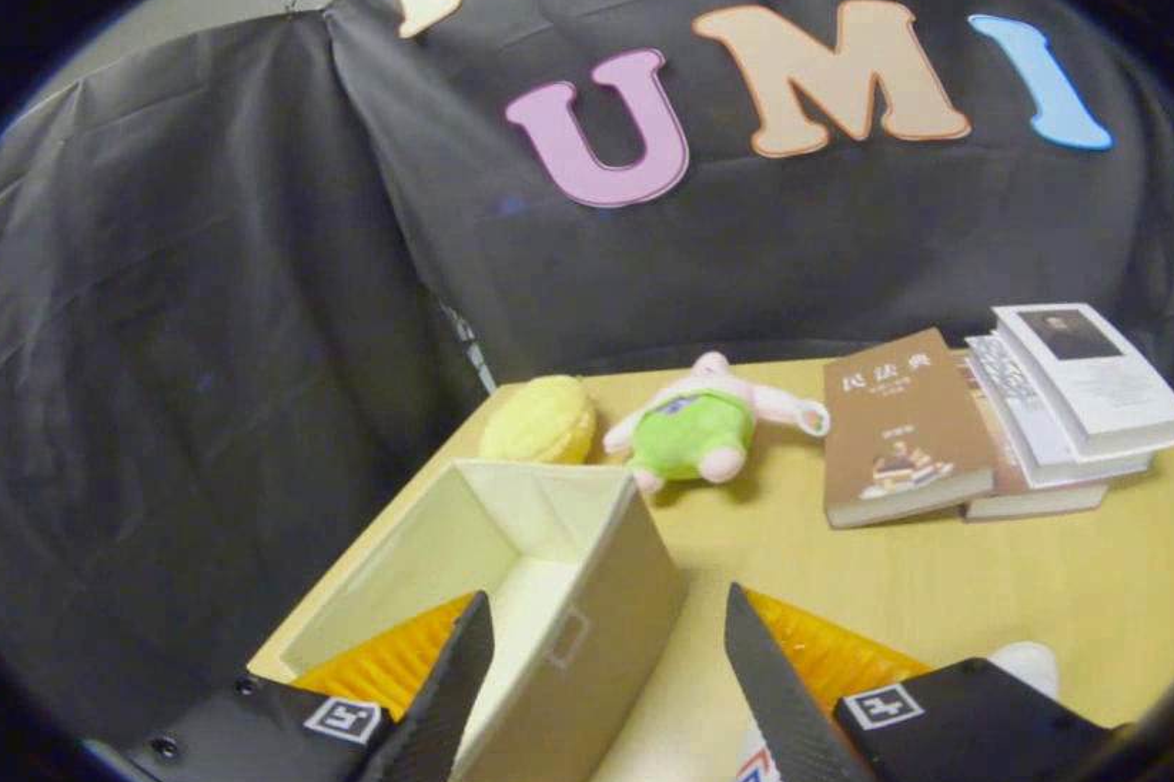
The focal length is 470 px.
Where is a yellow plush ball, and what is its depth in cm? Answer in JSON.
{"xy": [538, 433], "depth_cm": 58.9}
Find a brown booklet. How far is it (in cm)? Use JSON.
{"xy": [906, 440], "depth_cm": 38.5}
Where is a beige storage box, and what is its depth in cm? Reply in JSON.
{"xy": [532, 532], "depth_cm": 43.5}
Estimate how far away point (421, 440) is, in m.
0.94
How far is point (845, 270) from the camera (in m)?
0.66
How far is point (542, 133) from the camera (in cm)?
70.2
